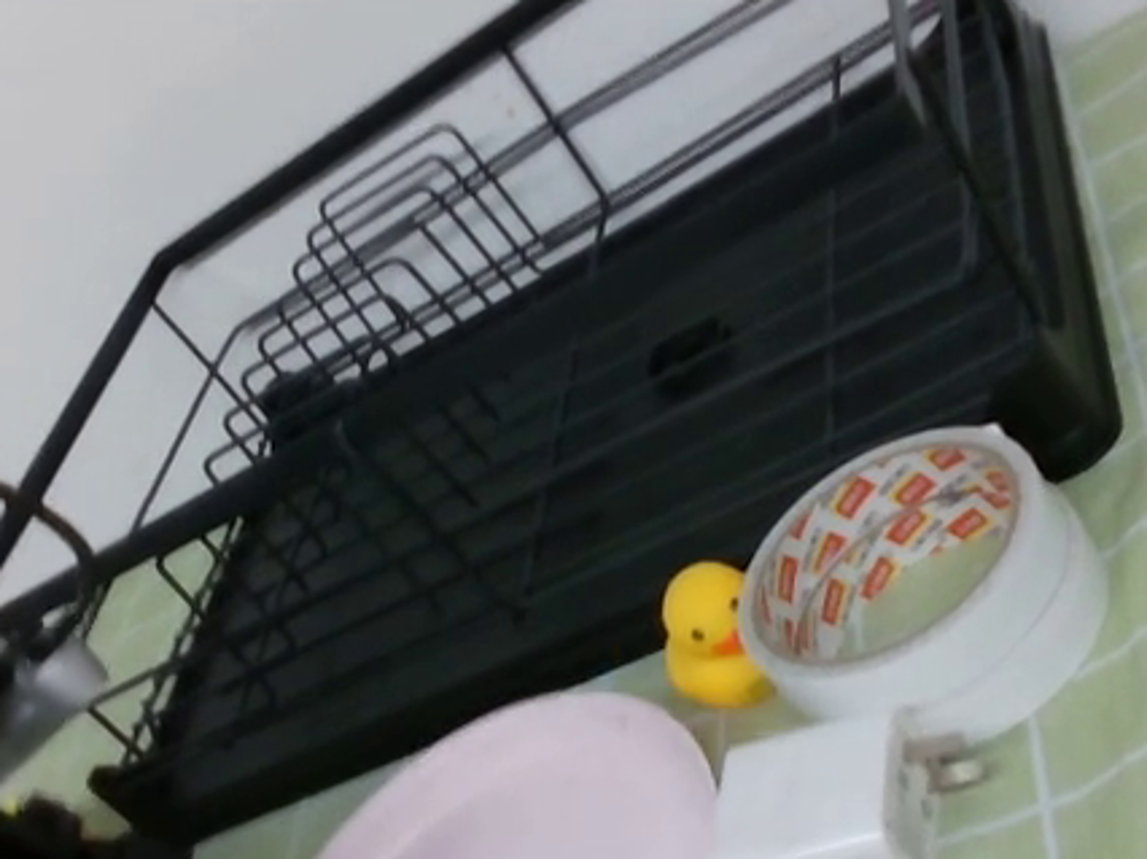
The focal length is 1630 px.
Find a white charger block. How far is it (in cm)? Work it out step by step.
Location: (827, 809)
Opposite edges: (713, 839), (935, 795)
Size in pixels = sqrt((935 - 713)^2 + (839 - 795)^2) = 226 px
Actual size ≈ 5.7 cm
Depth = focal length * actual size / size in pixels = 1630 * 5.7 / 226 = 41.1 cm
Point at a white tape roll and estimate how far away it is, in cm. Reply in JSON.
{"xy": [930, 585], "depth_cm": 47.9}
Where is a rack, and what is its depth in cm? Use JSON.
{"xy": [523, 335], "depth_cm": 47.7}
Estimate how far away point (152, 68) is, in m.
0.75
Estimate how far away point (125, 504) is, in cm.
90.7
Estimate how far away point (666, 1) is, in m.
0.69
